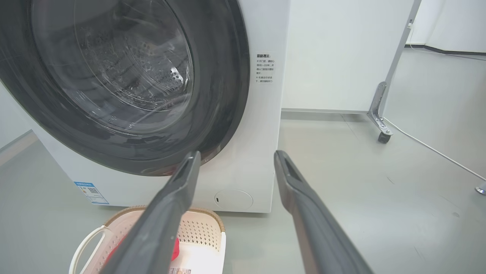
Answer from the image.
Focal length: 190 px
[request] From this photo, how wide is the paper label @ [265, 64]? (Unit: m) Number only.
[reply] 0.034
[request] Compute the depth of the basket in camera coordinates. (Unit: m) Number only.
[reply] 0.500
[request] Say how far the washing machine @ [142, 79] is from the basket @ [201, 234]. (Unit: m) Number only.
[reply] 0.400
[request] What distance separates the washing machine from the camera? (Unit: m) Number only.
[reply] 0.394
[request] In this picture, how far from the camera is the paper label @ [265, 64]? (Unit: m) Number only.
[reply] 0.323
